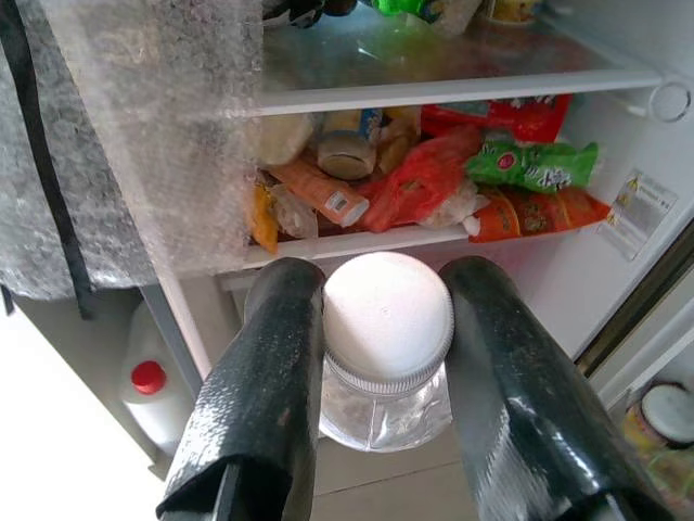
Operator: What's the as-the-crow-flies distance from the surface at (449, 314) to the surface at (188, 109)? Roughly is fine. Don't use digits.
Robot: two hundred sixty-five millimetres
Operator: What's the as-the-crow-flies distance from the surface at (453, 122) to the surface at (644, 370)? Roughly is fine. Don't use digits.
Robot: four hundred ten millimetres
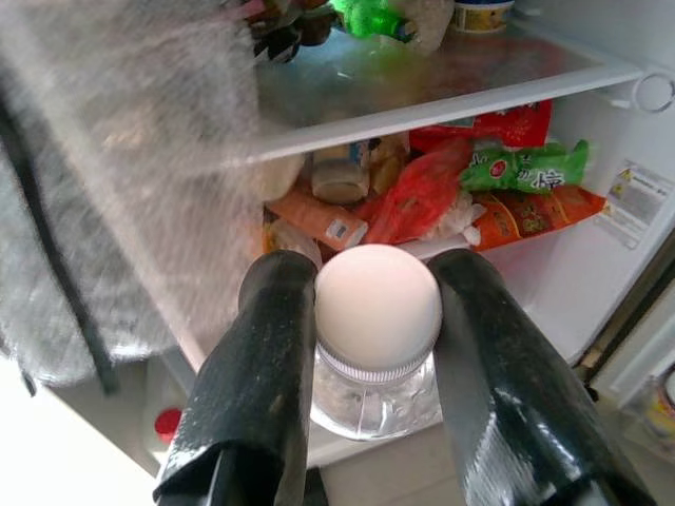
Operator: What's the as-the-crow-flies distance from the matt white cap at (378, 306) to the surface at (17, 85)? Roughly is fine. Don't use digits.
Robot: two hundred fourteen millimetres
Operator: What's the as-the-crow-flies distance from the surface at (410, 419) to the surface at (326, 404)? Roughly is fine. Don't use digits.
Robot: twenty-six millimetres
